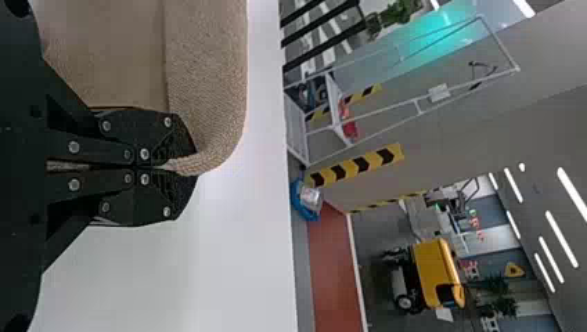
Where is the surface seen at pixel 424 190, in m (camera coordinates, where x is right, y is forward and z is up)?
(1.097, 2.605, -0.222)

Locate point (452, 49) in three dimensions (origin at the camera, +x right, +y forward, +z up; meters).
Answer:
(1.167, 2.262, 0.878)

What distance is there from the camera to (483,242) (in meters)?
12.25

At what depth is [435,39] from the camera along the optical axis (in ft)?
7.58

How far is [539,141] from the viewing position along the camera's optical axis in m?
2.09

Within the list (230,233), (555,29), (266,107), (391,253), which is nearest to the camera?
(230,233)

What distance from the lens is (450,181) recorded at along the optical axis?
2517mm

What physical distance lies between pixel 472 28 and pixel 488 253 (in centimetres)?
1263.6

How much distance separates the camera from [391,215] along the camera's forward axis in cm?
501.8

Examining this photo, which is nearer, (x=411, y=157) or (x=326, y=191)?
(x=411, y=157)

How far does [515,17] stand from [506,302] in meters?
13.16

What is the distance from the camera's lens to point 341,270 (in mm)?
2573

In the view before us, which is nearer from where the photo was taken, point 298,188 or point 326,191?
point 298,188

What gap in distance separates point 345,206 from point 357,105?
945mm

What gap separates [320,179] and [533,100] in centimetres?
146.1

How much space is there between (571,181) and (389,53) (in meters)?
4.61

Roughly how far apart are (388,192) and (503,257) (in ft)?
40.33

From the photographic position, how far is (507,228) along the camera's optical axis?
12008 millimetres

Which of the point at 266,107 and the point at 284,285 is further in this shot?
the point at 266,107

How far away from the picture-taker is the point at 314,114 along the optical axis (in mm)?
2704

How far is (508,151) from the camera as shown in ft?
7.13

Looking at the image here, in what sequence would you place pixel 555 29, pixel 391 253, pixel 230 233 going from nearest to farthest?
pixel 230 233 < pixel 555 29 < pixel 391 253

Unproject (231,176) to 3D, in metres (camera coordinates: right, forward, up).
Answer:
(-0.089, 0.403, -0.016)
